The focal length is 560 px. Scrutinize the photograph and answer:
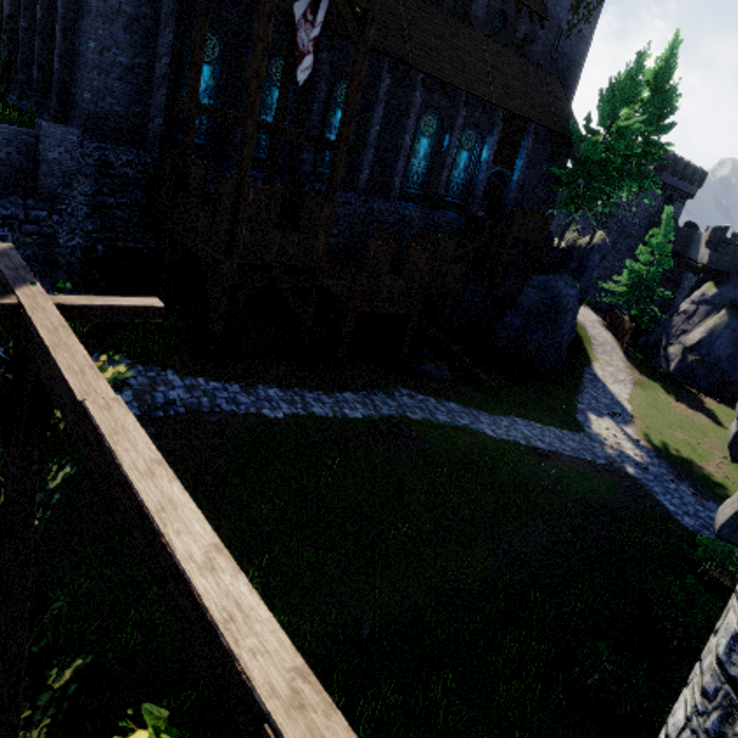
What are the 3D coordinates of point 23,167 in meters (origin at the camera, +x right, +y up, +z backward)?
(-10.09, 6.05, -17.59)

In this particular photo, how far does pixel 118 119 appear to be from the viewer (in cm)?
1913

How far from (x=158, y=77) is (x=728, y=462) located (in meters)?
30.3

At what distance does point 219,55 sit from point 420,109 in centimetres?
971

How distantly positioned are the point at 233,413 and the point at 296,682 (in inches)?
507

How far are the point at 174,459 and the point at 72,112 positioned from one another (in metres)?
13.3

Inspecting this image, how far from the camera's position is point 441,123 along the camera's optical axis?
88.0 ft

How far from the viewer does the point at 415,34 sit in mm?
24324

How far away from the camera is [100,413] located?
407cm

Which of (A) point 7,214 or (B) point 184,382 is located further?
(A) point 7,214

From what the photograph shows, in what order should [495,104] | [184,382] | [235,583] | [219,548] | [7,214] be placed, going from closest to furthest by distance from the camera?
[235,583]
[219,548]
[184,382]
[7,214]
[495,104]

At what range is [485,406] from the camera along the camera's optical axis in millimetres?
24397

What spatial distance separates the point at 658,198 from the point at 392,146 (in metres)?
43.0

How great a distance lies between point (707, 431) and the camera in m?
30.8

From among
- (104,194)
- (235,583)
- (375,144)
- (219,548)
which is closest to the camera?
(235,583)

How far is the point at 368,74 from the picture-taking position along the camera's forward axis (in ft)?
77.0

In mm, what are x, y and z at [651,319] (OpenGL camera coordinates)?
(29340, 5185, -54640)

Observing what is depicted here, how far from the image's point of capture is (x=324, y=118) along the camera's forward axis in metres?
23.1

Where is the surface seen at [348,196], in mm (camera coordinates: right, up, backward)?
(-781, 7820, -25124)

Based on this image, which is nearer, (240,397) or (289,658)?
(289,658)

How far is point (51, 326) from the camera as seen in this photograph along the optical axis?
5.20 metres

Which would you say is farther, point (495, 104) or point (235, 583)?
point (495, 104)

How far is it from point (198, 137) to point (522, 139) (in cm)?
1850
